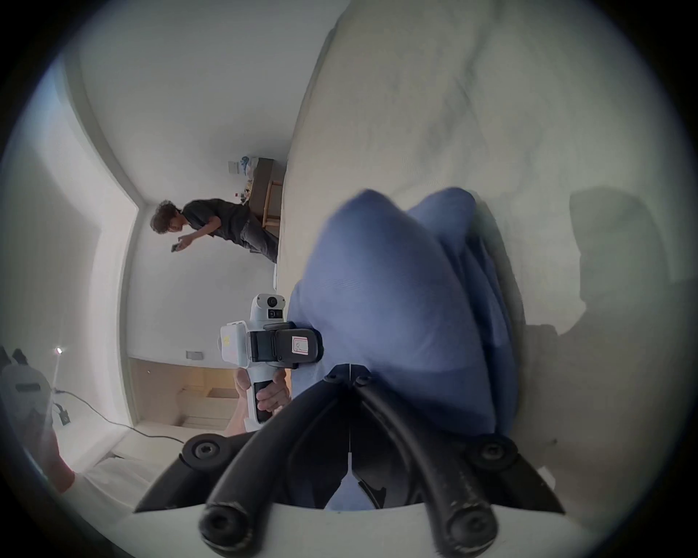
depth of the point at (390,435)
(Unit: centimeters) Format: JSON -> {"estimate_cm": 5.8}
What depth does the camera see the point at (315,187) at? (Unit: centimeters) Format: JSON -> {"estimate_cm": 40.1}
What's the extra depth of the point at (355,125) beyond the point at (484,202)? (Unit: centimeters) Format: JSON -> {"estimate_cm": 14.5}
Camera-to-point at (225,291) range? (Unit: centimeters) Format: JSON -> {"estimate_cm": 214.9}
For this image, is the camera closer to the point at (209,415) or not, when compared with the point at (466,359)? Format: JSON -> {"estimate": false}
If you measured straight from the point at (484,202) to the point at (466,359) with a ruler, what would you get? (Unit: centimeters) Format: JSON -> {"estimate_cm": 7.3}
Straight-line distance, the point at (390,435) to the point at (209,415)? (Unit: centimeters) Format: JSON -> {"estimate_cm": 349.6}
